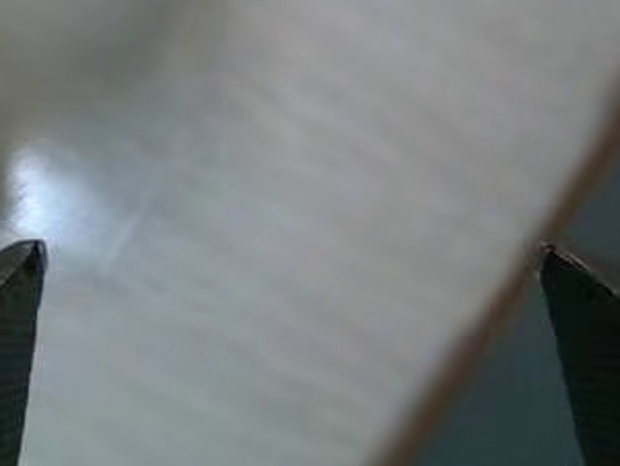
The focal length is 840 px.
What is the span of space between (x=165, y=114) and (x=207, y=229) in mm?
92

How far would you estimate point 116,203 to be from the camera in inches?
23.34

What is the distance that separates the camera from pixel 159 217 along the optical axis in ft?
1.990

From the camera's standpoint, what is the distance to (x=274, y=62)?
0.610 metres

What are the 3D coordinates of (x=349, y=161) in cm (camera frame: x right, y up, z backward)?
(2.9, 5.6, -65.3)

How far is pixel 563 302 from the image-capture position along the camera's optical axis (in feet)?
0.360

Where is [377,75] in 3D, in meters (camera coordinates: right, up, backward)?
(0.051, 0.122, -0.643)

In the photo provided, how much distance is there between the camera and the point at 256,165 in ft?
2.050

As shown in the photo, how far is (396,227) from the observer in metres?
0.683

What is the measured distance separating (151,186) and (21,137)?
98 millimetres

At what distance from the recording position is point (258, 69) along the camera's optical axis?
0.607 metres

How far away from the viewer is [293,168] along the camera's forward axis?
0.637 m

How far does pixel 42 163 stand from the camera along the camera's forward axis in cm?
56.9

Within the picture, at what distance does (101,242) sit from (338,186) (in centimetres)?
18.7

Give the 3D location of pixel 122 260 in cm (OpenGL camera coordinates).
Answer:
(-13.8, -2.0, -60.5)
